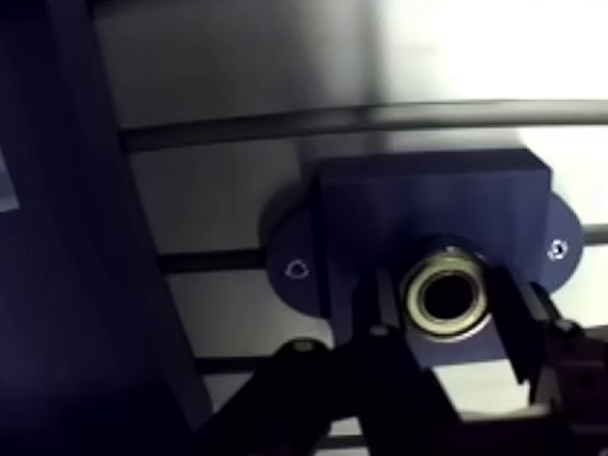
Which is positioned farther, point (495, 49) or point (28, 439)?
point (28, 439)

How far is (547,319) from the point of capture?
0.441 ft

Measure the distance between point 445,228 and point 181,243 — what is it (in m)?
0.098

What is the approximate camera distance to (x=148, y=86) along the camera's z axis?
18.3 cm

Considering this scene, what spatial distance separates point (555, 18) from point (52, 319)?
228mm

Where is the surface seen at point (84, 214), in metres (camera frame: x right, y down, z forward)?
(-0.083, -0.005, 0.198)

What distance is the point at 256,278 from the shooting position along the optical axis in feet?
0.699

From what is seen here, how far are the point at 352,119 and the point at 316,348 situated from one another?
0.296 feet

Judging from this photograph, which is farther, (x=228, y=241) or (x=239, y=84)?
(x=228, y=241)

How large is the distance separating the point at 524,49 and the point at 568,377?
0.117 metres

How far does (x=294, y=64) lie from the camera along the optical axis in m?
0.178

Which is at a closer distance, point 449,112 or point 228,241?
point 449,112

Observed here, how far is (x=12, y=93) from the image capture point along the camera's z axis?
0.178 meters

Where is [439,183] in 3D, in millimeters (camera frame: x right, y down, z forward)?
(41, -14, 167)

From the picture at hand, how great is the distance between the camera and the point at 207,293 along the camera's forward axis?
217mm

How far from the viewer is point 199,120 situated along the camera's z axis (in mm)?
191

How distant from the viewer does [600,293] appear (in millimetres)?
210

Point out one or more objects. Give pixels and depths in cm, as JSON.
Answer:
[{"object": "dark blue housing", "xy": [427, 212], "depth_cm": 17.1}, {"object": "small shiny bearing", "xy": [449, 291], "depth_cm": 17.6}]
